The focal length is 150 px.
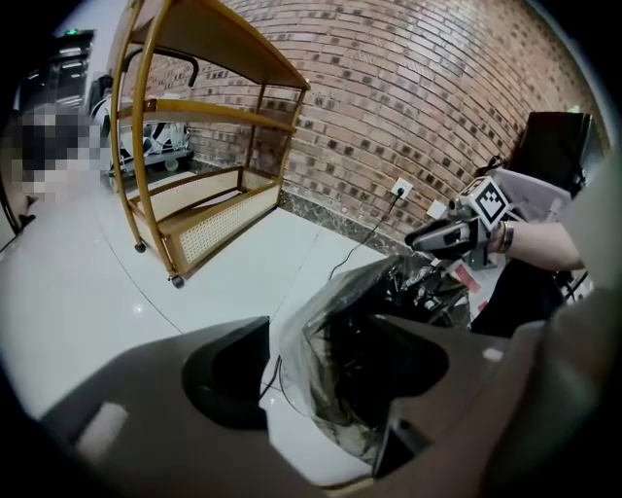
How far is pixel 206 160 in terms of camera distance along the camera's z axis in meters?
0.864

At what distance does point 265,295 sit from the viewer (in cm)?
44.5

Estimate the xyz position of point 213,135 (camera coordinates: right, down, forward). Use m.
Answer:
(-0.696, -0.764, 0.749)

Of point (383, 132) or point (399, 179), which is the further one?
point (399, 179)

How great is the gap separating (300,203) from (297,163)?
23.0cm

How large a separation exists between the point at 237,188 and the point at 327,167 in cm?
56.2

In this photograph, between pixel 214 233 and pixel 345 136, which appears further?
pixel 345 136

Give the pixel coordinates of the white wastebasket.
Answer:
(335, 365)

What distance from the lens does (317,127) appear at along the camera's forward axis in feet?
2.047

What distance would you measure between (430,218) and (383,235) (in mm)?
291

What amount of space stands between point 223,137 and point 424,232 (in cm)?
118.5

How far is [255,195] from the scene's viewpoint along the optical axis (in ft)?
1.853

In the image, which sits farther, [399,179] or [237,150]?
[237,150]

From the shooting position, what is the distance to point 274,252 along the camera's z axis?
0.601 meters

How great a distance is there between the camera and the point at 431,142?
1.662ft

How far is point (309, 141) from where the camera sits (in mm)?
671

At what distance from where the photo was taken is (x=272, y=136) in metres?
0.694

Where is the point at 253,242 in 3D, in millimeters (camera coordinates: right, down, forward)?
(-263, -17, 601)
